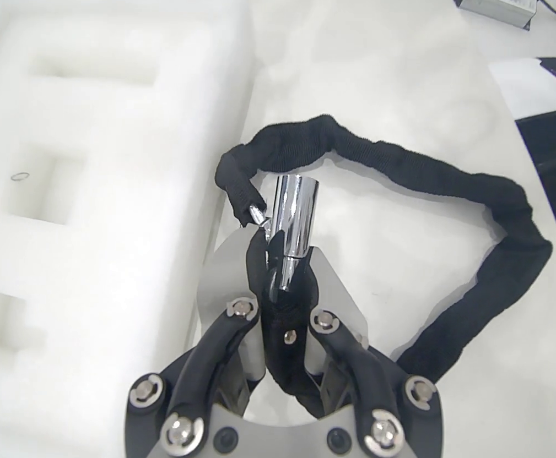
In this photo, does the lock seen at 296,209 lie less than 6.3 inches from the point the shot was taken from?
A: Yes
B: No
A
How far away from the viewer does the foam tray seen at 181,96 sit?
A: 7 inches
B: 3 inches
A
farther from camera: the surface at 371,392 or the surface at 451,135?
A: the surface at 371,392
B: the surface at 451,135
B
